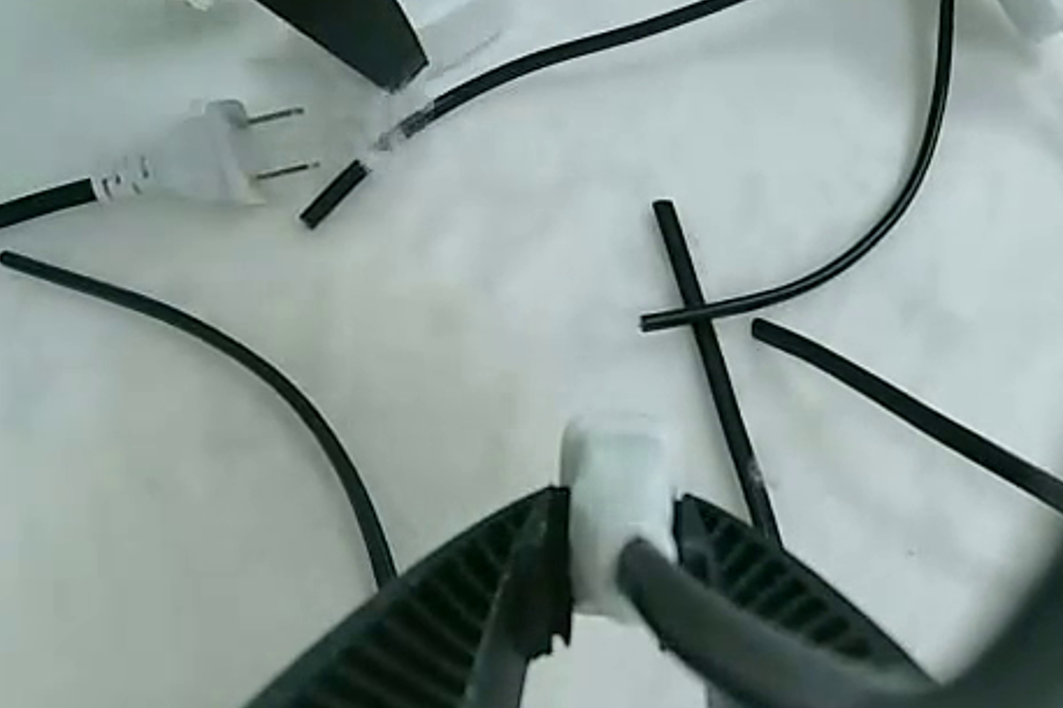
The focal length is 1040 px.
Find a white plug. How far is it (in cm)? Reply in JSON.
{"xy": [606, 477], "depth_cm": 12.4}
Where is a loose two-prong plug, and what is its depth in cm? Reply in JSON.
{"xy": [196, 156], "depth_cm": 24.2}
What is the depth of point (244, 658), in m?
0.207
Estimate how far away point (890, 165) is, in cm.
24.2
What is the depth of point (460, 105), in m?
0.251
